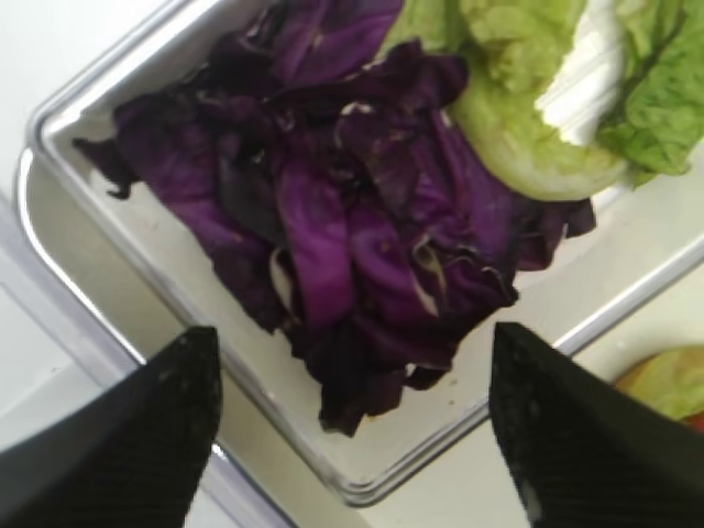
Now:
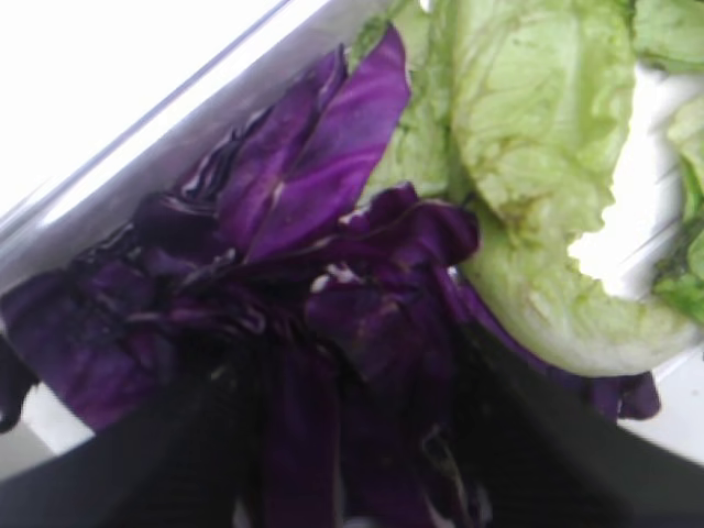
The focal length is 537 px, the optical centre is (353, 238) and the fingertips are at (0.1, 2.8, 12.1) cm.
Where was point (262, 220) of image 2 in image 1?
[305, 63]
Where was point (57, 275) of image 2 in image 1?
[152, 99]
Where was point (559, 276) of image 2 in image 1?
[526, 123]
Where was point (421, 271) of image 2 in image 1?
[421, 114]
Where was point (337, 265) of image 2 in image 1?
[360, 102]
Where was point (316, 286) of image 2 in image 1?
[345, 111]
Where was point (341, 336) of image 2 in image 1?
[361, 149]
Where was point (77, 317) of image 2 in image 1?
[165, 134]
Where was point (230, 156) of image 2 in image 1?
[284, 8]
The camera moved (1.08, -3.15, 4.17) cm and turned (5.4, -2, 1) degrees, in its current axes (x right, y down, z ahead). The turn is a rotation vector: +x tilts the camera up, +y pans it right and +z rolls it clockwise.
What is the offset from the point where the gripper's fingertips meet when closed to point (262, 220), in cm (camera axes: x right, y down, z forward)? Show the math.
Match in image 1: (305, 63)
Lens distortion: small
Corrected for the turn = (305, 63) rotated by (-5.4, 2, -1) degrees = (322, 119)
Disparity in y = 119 - 220 = -101 px
Pixels from centre = 119 - 238 = -119 px
Depth = (focal length * move down - pixels from centre * move ahead) / disparity = (537 * (-3.15) - (-119) * 4.17) / (-101) = (-1691.55 - (-496.23)) / (-101) = -1195.32 / (-101) = 11.8 cm
Right of the camera = (x - centre x) * depth / focal length = (262 - 353) * 11.8 / 537 = -2.0 cm
Down from the camera = (y - centre y) * depth / focal length = (220 - 238) * 11.8 / 537 = -0.4 cm
From the fingertips = (right, down, depth) - fingertips = (-2.0, -0.4, 11.8) - (0.1, 2.8, 12.1) = (-2.1, -3.2, -0.3) cm
Between the fingers? no
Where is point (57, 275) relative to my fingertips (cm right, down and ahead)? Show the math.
Match in image 1: (152, 99)
Lens distortion: small
Corrected for the turn = (152, 99) rotated by (-5.4, 2, -1) degrees = (175, 156)
Disparity in y = 156 - 275 = -119 px
Pixels from centre = 156 - 238 = -82 px
Depth = (focal length * move down - pixels from centre * move ahead) / disparity = (537 * (-3.15) - (-82) * 4.17) / (-119) = (-1691.55 - (-341.94)) / (-119) = -1349.61 / (-119) = 11.3 cm
Right of the camera = (x - centre x) * depth / focal length = (57 - 353) * 11.3 / 537 = -6.2 cm
Down from the camera = (y - centre y) * depth / focal length = (275 - 238) * 11.3 / 537 = 0.8 cm
From the fingertips = (right, down, depth) - fingertips = (-6.2, 0.8, 11.3) - (0.1, 2.8, 12.1) = (-6.3, -2.0, -0.8) cm
Between the fingers? no
